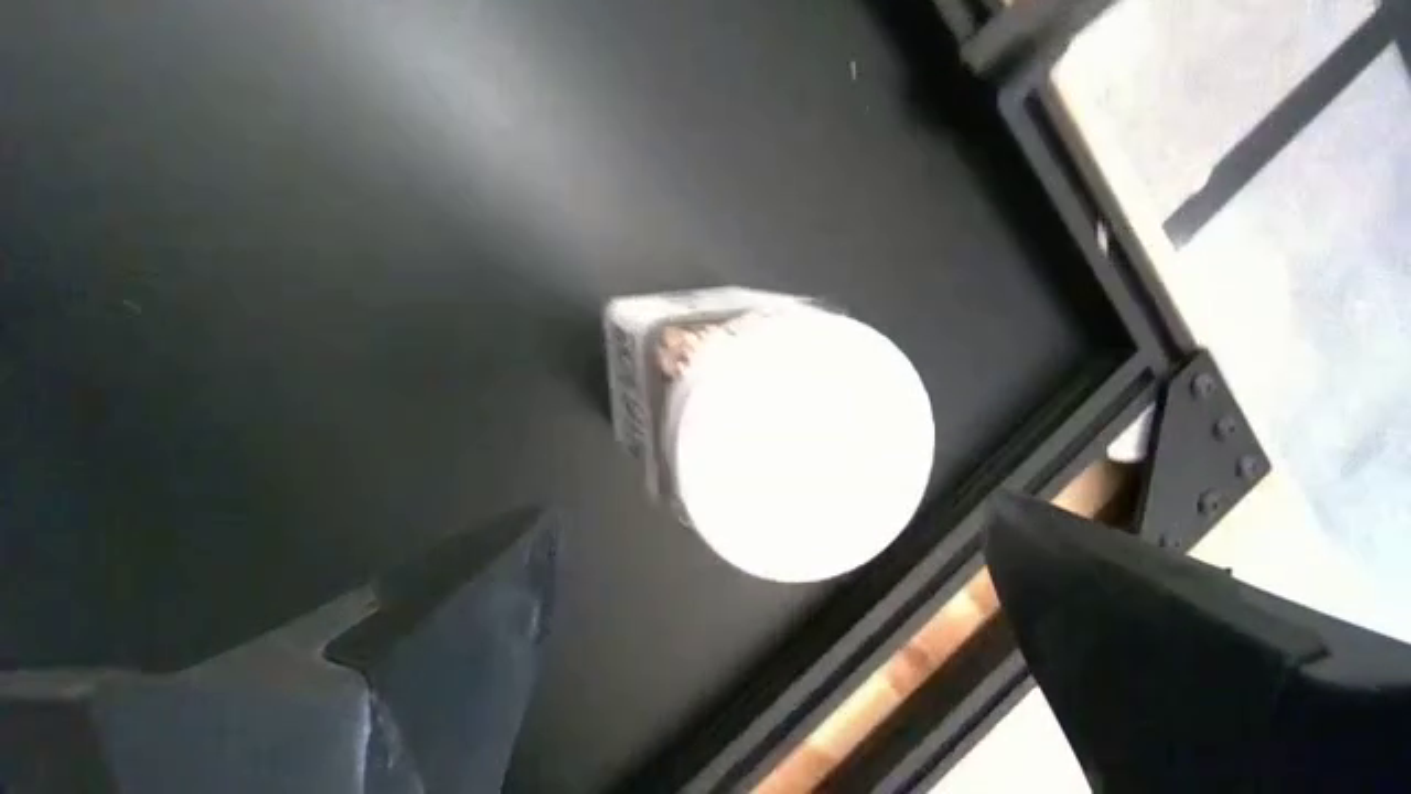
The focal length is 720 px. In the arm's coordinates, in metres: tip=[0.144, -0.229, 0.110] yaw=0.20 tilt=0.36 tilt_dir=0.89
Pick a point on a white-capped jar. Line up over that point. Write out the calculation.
White-capped jar: pixel (796, 451)
Where the gripper would land: (771, 508)
Error right in the picture: about 0.004 m
Error up in the picture: about 0.009 m
Picture right, in the arm's axes = (cos(yaw), sin(yaw)) = (cos(0.20), sin(0.20)) = (0.980, 0.199)
Picture up, in the arm's axes = (-sin(yaw), cos(yaw)) = (-0.199, 0.980)
Move = error right * picture right + error up * picture up = 0.004 * (0.980, 0.199) + 0.009 * (-0.199, 0.980) = (0.002, 0.010) m
Goal = tip + move = (0.144, -0.229) + (0.002, 0.010) = (0.146, -0.219) m
Length of the move = sqrt(0.002^2 + 0.010^2) = 0.010 m
Lined up already (within 0.02 m)? 0.010 < 0.02, so yes
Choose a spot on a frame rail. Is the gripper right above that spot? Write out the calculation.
Frame rail: pixel (1059, 477)
Where the gripper would land: (771, 508)
Error right in the picture: about 0.137 m
Error up in the picture: about -0.025 m, after correcting for the viewing angle (in raw pixels, the point is above the landing spot)
Picture right, in the arm's axes = (cos(yaw), sin(yaw)) = (cos(0.20), sin(0.20)) = (0.980, 0.199)
Picture up, in the arm's axes = (-sin(yaw), cos(yaw)) = (-0.199, 0.980)
Move = error right * picture right + error up * picture up = 0.137 * (0.980, 0.199) + (-0.025) * (-0.199, 0.980) = (0.139, 0.003) m
Goal = tip + move = (0.144, -0.229) + (0.139, 0.003) = (0.283, -0.226) m
Length of the move = sqrt(0.139^2 + 0.003^2) = 0.139 m
Lined up (within 0.02 m)? 0.139 >= 0.02, so no
